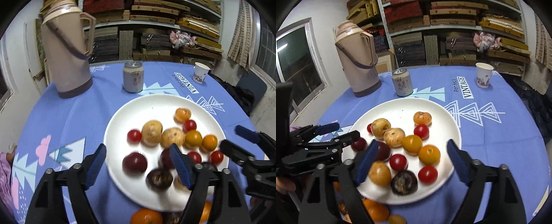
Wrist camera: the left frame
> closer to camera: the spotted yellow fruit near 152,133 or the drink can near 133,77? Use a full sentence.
Between the spotted yellow fruit near 152,133 and the drink can near 133,77, the lens is nearest to the spotted yellow fruit.
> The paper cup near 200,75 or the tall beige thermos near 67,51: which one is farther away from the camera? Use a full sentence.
From the camera's viewpoint, the farther of the paper cup near 200,75 and the tall beige thermos near 67,51 is the paper cup.
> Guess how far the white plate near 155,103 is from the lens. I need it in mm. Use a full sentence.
The camera is separated from the white plate near 155,103 by 267 millimeters.
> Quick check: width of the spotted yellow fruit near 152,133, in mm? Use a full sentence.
The width of the spotted yellow fruit near 152,133 is 36 millimeters.
